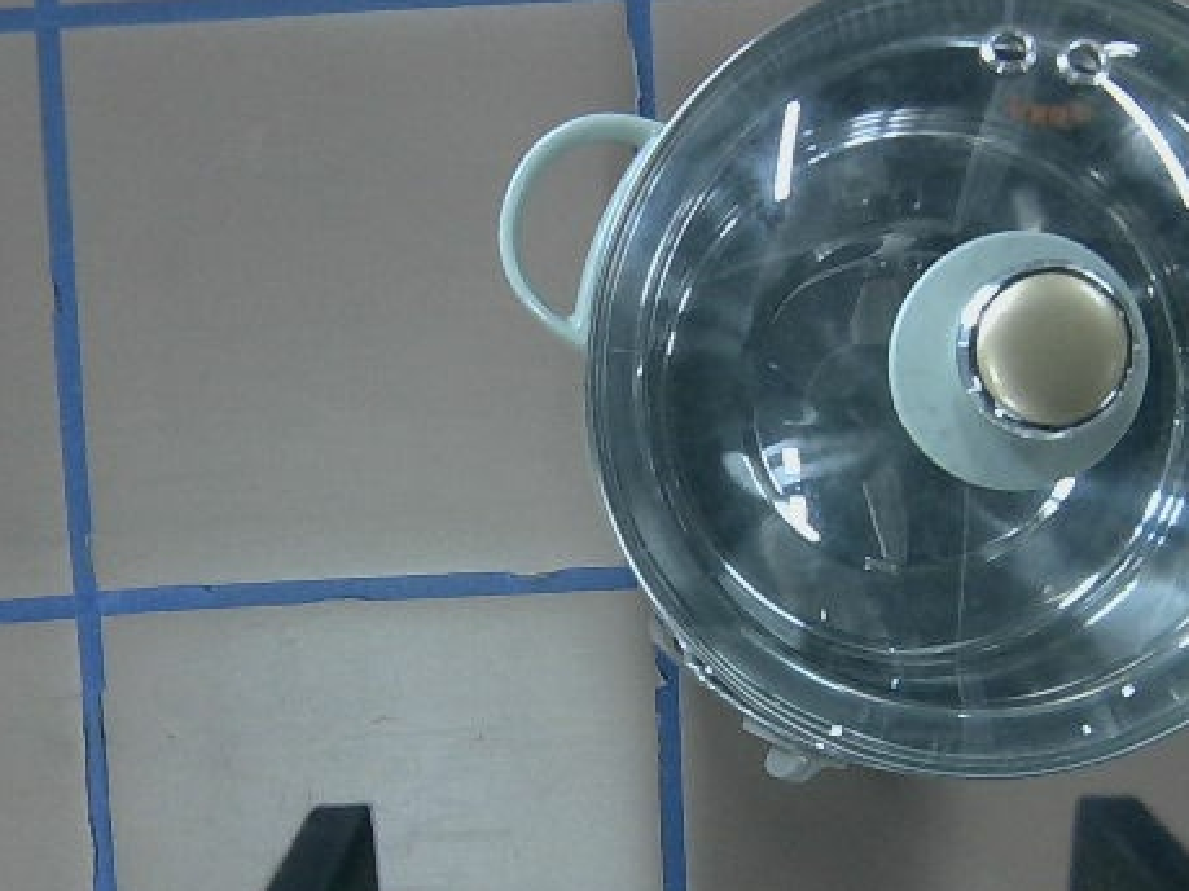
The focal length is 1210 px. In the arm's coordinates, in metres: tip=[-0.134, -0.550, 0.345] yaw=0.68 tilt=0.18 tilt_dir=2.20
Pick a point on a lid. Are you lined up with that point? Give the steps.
Lid: at (996, 332)
Spot straight below the gripper: (683, 654)
Offset right in the picture ≈ 0.077 m
Offset up in the picture ≈ 0.087 m
Picture right, in the arm's axes = (cos(yaw), sin(yaw)) = (cos(0.68), sin(0.68)) = (0.778, 0.629)
Picture up, in the arm's axes = (-sin(yaw), cos(yaw)) = (-0.629, 0.778)
Move = offset right × picture right + offset up × picture up = 0.077 × (0.778, 0.629) + 0.087 × (-0.629, 0.778) = (0.005, 0.116) m
New position = tip + move = (-0.134, -0.550) + (0.005, 0.116) = (-0.129, -0.434) m
Distance to move = √(0.005² + 0.116²) = 0.116 m
Lined up (within 0.02 m)? 0.116 ≥ 0.02, so no
